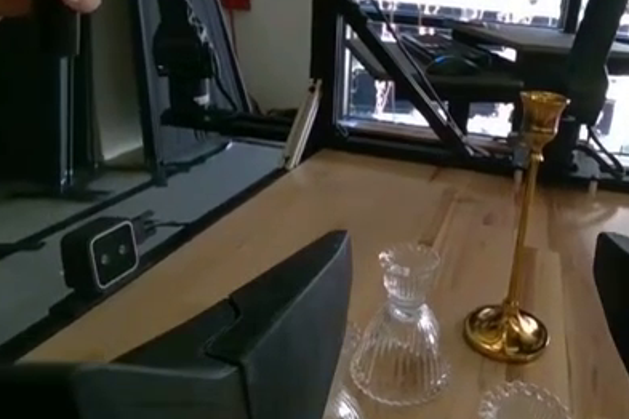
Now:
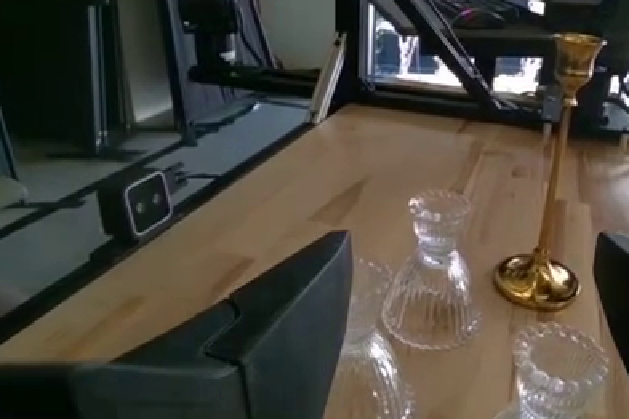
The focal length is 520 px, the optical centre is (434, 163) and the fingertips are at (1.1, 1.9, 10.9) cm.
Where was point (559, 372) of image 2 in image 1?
out of view
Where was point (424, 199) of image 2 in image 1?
[394, 252]
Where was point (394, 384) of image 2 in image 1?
out of view
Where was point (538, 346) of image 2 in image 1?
[503, 406]
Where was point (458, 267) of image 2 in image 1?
[427, 320]
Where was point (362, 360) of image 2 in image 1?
out of view
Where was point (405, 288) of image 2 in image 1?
[375, 342]
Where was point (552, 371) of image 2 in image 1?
out of view
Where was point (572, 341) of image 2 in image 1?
[537, 400]
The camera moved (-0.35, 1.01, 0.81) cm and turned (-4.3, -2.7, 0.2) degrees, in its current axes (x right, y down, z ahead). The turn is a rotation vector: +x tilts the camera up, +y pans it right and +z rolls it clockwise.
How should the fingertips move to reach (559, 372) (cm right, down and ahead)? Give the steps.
Match in image 1: out of view, so can't triangulate
Depth ≈ 20.4 cm
Right of the camera = (x - centre x) × depth / focal length = (559 - 434) × 20.4 / 520 = 4.9 cm
Down from the camera = (y - centre y) × depth / focal length = (372 - 163) × 20.4 / 520 = 8.2 cm
Offset = (right, down, depth) - fingertips = (4.9, 8.2, 20.4) - (1.1, 1.9, 10.9) = (3.8, 6.3, 9.5) cm
Would closing now pinch that exact spot? no
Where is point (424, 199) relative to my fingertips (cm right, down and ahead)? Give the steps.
Match in image 1: (394, 252)
Lens distortion: small, but there's too little parallax to triangulate reliably
Depth ≈ 33.3 cm
Right of the camera = (x - centre x) × depth / focal length = (424 - 434) × 33.3 / 520 = -0.6 cm
Down from the camera = (y - centre y) × depth / focal length = (199 - 163) × 33.3 / 520 = 2.3 cm
Offset = (right, down, depth) - fingertips = (-0.6, 2.3, 33.3) - (1.1, 1.9, 10.9) = (-1.7, 0.4, 22.4) cm
Would closing now pinch that exact spot? no
